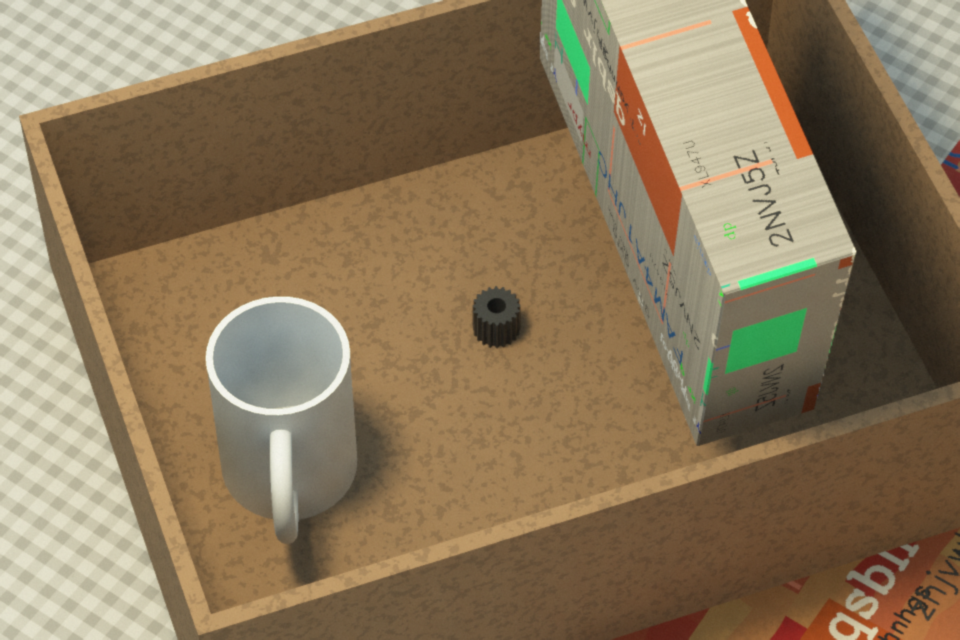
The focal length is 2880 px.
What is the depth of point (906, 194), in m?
1.384
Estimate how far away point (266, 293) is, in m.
1.454
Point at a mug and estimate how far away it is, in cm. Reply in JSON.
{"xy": [286, 443], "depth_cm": 130.7}
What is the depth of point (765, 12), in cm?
149.7
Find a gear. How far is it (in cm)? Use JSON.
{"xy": [496, 317], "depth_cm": 142.0}
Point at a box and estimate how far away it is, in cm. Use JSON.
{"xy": [705, 199], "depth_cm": 119.1}
